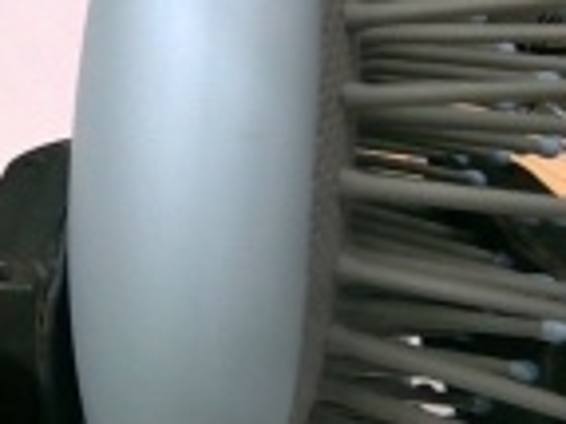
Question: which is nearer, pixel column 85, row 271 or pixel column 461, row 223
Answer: Pixel column 85, row 271 is in front.

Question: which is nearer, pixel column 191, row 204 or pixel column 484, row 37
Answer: Pixel column 191, row 204 is in front.

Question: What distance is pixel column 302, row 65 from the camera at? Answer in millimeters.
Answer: Close to 64 mm.

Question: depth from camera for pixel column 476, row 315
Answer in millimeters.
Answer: 83 mm or so.

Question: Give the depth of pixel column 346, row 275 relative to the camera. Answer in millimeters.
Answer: Maybe 82 mm.

